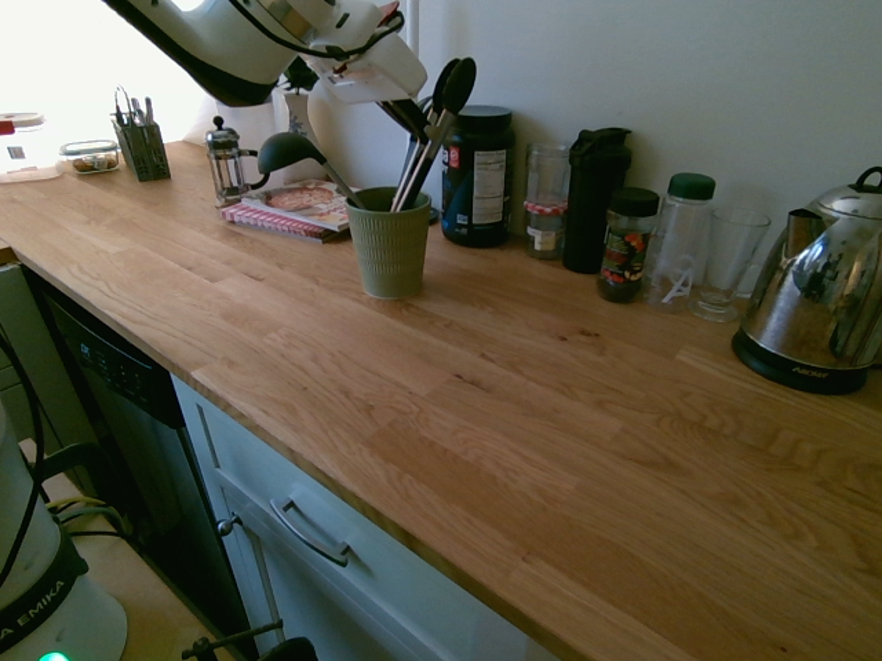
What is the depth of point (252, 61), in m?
0.544
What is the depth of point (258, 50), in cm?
53.9
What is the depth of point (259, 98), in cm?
58.3
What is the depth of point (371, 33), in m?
0.610
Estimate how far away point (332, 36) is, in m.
0.618
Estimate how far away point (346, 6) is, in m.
0.627
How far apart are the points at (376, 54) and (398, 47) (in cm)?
2.8
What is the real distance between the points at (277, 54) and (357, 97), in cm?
20.7
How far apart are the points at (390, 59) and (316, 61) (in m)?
0.099
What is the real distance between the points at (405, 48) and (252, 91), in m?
0.184
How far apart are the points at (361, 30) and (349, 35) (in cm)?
1.5
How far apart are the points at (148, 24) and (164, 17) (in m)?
0.015
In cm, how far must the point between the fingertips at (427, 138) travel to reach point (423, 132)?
1.8
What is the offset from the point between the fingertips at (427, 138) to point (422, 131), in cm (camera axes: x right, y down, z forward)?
-0.7, -0.3, -2.0
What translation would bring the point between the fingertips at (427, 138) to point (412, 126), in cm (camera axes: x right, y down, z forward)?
-2.0, -0.5, -3.4
